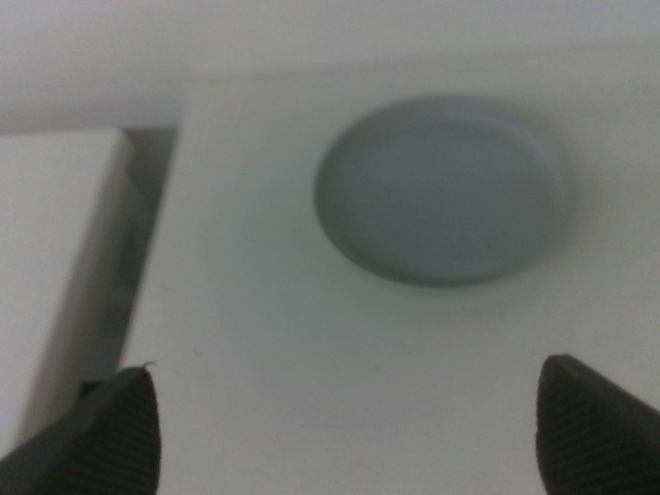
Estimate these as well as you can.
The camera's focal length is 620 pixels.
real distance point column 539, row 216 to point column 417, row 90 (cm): 16
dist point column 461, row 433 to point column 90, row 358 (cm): 28
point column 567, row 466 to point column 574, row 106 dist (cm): 44
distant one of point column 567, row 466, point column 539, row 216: point column 539, row 216
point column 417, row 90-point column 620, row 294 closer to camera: point column 620, row 294
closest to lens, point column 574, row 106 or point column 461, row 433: point column 461, row 433
